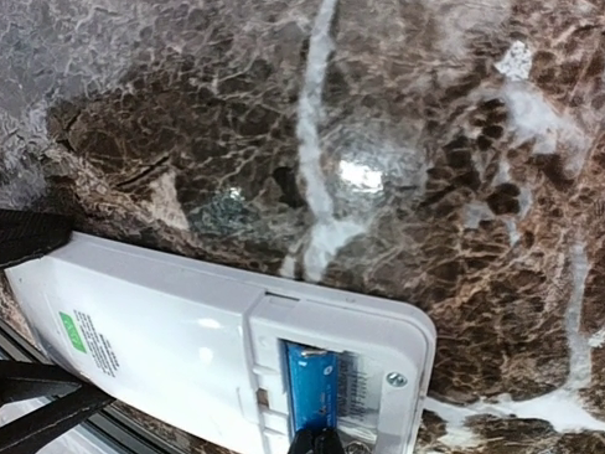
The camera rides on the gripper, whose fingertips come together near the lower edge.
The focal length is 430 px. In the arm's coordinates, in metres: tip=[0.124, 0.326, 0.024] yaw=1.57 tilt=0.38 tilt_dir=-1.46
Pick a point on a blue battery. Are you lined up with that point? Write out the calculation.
Blue battery: at (310, 365)
Where the gripper would land: (336, 402)
Gap right in the image ≈ -0.001 m
Gap up in the image ≈ 0.029 m
Image right, in the arm's axes = (cos(yaw), sin(yaw)) = (cos(1.57), sin(1.57)) = (0.001, 1.000)
Image up, in the arm's axes = (-sin(yaw), cos(yaw)) = (-1.000, 0.001)
Move = gap right × image right + gap up × image up = -0.001 × (0.001, 1.000) + 0.029 × (-1.000, 0.001) = (-0.029, -0.001) m
Goal = tip + move = (0.124, 0.326) + (-0.029, -0.001) = (0.095, 0.325) m
Distance to move = √((-0.029)² + (-0.001)²) = 0.029 m
Lined up (within 0.02 m)? 0.029 ≥ 0.02, so no
